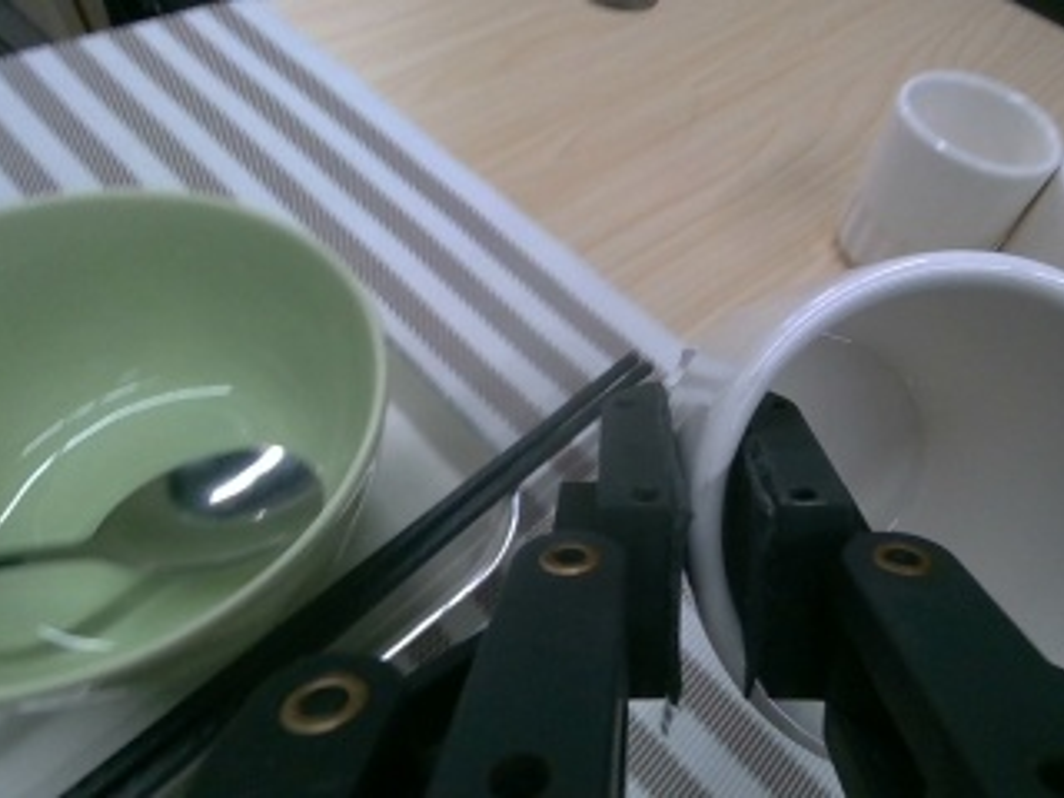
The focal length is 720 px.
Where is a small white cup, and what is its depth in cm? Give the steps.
Position in the image: (965, 157)
Edges: (875, 149), (1017, 215)
Size in pixels = sqrt((1017 - 875)^2 + (215 - 149)^2) = 157 px
Physical size: about 5.6 cm
Distance = focal length * physical size / size in pixels = 720 * 5.6 / 157 = 25.7 cm
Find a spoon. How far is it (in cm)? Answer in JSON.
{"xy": [221, 507], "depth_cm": 17.8}
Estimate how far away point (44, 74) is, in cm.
29.8
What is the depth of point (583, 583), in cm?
6.7
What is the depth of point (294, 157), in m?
0.292
